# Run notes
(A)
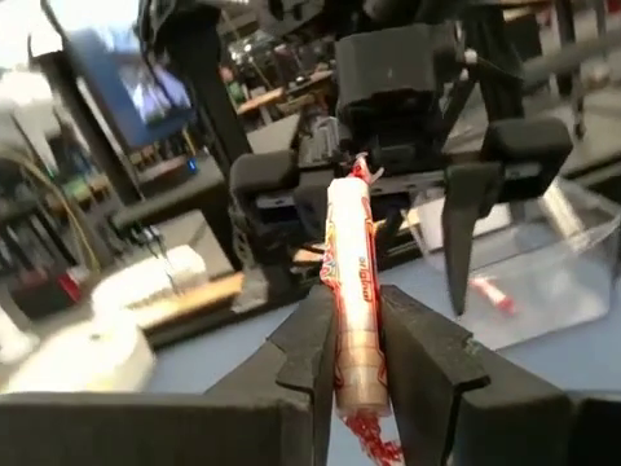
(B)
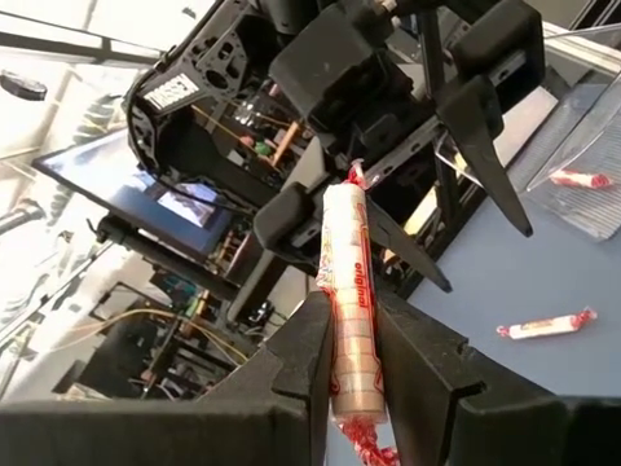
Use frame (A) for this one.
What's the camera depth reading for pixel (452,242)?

22 cm.

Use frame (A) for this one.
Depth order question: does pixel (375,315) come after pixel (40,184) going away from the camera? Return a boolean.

False

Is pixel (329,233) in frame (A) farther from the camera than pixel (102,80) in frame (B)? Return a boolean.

False

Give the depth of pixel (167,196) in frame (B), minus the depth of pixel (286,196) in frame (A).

84 cm.

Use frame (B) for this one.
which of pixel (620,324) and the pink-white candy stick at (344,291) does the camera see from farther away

Pixel (620,324).

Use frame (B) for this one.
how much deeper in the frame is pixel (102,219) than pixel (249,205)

49 cm.

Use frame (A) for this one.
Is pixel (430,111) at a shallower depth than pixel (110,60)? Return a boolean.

True

